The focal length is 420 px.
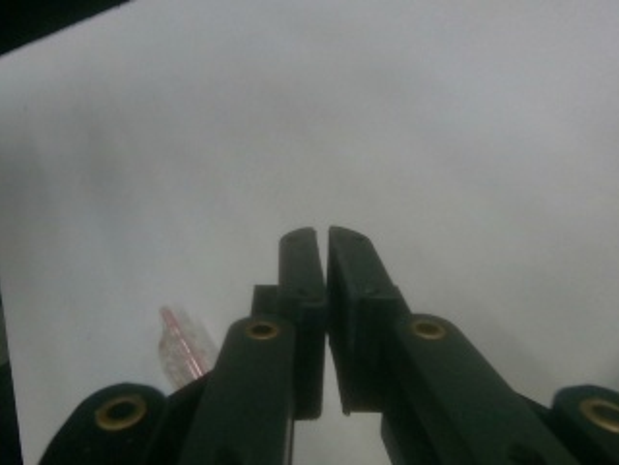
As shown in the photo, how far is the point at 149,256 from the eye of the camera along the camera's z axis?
0.19 meters

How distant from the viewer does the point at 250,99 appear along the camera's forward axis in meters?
0.24

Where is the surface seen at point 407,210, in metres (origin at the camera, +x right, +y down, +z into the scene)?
(0.042, -0.010, 0.187)

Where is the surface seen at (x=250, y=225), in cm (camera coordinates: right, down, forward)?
(-2.7, -0.3, 19.3)

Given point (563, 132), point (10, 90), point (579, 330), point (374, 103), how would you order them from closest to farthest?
point (579, 330) < point (563, 132) < point (374, 103) < point (10, 90)

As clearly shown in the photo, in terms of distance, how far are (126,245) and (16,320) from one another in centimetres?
5.8

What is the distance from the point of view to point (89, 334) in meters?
0.17

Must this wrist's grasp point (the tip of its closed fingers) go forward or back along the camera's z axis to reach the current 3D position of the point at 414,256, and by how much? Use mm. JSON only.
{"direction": "forward", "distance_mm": 61}

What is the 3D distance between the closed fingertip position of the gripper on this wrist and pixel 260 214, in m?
0.09

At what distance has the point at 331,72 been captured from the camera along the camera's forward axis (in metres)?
0.24

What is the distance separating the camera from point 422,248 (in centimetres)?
17.5

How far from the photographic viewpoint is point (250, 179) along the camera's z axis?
8.20 inches

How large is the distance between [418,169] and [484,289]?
64mm

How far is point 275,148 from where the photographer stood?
21.8 centimetres

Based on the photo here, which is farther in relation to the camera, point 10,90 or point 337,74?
point 10,90

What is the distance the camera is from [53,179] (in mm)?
227

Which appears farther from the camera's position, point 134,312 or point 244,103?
point 244,103

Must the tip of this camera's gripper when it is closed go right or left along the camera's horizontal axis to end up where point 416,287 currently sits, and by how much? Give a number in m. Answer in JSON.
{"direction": "right", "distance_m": 0.040}

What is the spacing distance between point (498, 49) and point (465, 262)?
138 mm

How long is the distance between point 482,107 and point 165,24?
228 millimetres

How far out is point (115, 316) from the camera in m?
0.18

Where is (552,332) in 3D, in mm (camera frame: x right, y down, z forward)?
(84, 35, 151)

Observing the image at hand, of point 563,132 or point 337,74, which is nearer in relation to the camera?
point 563,132

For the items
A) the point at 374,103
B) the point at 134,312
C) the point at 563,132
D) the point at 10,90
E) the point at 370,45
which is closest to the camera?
the point at 134,312

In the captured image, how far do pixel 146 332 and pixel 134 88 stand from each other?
169 millimetres

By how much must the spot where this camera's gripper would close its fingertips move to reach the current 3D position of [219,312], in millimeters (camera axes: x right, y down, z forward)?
(-39, 26, 58)

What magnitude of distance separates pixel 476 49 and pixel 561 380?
17.9cm
